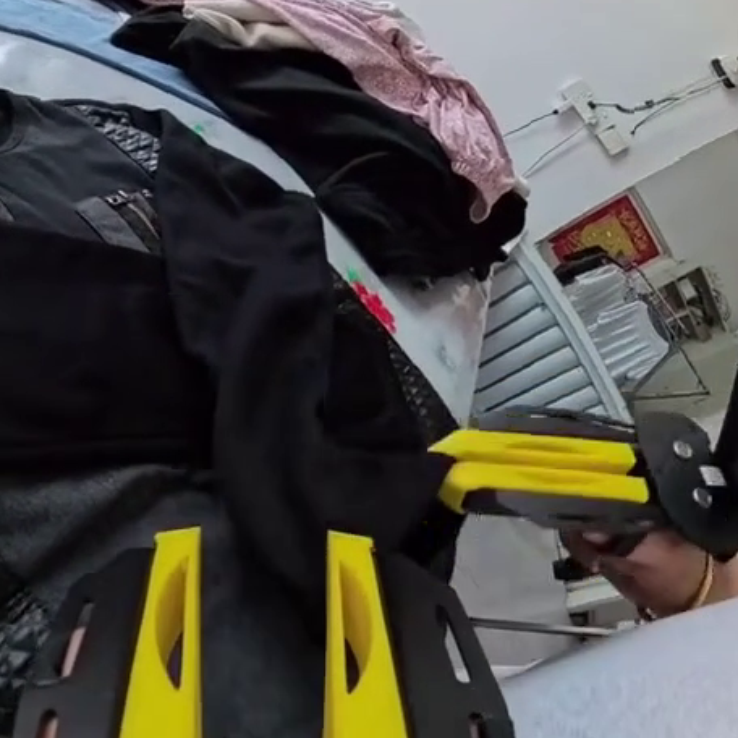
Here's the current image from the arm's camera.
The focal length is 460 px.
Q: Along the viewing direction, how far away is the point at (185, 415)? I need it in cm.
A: Around 26.8 centimeters.
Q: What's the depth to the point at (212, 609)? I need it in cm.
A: Around 21.0 centimeters.
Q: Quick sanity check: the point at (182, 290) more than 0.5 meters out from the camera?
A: No.
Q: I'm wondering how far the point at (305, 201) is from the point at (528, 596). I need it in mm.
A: Around 2864 millimeters.
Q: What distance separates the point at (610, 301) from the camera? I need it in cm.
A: Around 361.9 centimeters.
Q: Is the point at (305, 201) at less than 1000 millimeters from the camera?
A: Yes.
